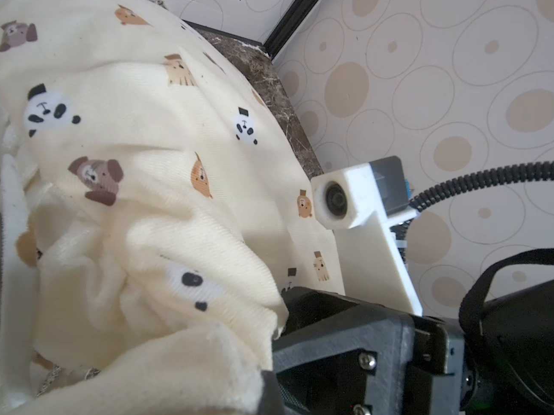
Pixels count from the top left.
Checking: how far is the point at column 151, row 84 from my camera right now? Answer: 0.185 metres
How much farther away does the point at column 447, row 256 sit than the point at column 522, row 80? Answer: 0.103 metres
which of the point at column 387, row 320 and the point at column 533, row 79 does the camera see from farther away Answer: the point at column 533, row 79
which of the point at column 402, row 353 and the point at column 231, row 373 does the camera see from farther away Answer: the point at column 402, row 353
